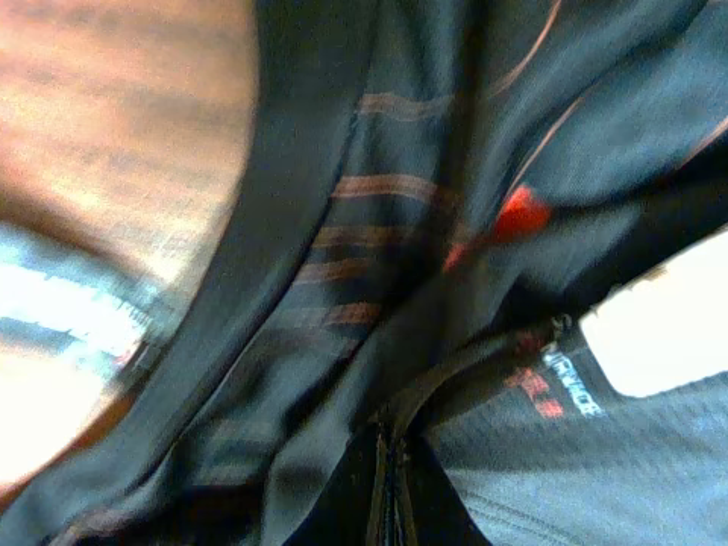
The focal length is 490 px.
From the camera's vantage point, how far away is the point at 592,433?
10.0 centimetres

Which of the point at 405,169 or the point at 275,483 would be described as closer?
the point at 405,169

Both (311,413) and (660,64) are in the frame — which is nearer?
(660,64)

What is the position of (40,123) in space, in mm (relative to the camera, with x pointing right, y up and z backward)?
(-54, 25, -85)

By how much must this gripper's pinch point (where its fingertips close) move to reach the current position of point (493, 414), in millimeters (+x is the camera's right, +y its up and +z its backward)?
(21, 5, -3)

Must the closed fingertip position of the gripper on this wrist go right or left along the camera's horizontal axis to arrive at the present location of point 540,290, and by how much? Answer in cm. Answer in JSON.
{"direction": "right", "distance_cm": 2.9}

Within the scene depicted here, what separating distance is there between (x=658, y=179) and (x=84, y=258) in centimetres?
10.8

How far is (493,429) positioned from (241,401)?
55mm

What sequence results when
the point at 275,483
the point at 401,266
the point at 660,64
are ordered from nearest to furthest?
1. the point at 660,64
2. the point at 401,266
3. the point at 275,483

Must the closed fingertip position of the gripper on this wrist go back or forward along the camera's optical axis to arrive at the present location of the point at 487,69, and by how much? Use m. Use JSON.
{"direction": "back", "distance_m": 0.020}

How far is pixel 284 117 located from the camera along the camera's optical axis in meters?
0.08

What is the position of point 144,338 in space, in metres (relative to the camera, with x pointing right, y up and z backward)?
(-0.046, -0.014, -0.107)

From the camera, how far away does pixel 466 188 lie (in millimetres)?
84

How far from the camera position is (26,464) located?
12.9 centimetres

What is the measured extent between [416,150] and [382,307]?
31 millimetres

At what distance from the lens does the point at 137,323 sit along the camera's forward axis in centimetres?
10.5

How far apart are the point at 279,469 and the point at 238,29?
9.3 cm

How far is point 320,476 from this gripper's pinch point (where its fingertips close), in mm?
28

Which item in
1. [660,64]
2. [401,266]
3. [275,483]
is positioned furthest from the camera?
[275,483]

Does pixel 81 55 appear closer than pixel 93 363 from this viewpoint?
Yes

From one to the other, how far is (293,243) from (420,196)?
0.080 ft

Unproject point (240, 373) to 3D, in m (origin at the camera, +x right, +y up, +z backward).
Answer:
(-0.026, -0.021, -0.106)

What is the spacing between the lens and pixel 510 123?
7.8 cm

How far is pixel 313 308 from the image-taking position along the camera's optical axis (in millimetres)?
97

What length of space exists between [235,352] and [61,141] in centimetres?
4.8

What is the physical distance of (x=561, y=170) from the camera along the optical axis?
0.08 meters

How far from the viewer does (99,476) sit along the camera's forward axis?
121 mm
